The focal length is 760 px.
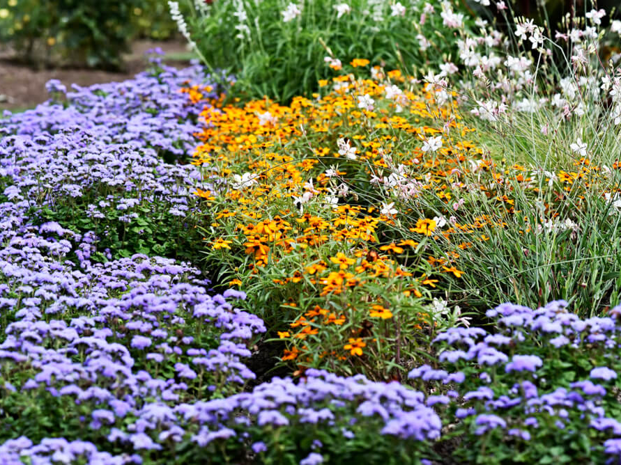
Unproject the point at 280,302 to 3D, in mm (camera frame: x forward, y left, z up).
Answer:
(3868, 153, -358)

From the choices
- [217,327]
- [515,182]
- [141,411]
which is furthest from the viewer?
[515,182]

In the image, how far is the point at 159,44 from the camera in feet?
52.4

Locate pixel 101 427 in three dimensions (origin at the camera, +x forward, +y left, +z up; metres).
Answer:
(2.79, 0.77, -0.72)

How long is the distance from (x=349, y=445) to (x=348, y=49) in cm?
493

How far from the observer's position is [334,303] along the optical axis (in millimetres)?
3378

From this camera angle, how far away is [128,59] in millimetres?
12734

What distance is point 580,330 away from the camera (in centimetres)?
295

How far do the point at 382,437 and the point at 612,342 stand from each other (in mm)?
1035

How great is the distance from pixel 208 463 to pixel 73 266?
6.64 ft

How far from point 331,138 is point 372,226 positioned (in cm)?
166

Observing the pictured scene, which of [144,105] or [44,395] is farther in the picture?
[144,105]

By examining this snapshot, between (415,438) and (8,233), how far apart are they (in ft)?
8.56

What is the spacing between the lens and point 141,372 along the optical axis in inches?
116

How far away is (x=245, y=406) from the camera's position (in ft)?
8.96

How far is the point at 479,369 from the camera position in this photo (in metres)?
3.27

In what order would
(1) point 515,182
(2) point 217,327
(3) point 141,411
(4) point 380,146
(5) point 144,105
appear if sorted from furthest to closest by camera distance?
(5) point 144,105, (4) point 380,146, (1) point 515,182, (2) point 217,327, (3) point 141,411

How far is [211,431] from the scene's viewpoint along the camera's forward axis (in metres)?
2.72

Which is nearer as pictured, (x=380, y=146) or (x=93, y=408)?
(x=93, y=408)

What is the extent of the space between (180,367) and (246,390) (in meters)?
0.69

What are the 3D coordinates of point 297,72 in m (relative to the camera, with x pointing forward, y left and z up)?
(6.85, 0.11, 1.45)

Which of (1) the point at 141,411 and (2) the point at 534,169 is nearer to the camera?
(1) the point at 141,411

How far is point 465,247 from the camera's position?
4108mm
